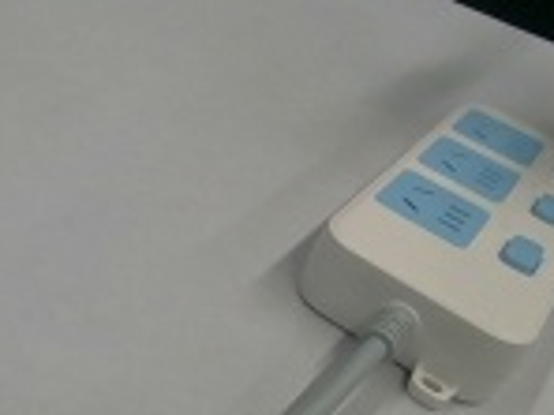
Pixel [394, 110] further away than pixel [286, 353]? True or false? true
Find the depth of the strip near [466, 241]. It's 28.5 centimeters away.
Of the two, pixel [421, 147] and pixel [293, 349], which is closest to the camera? The nearer one is pixel [293, 349].
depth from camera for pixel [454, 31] It's 55.4 centimeters away.
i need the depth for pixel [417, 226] It's roughly 28.4 centimeters from the lens.
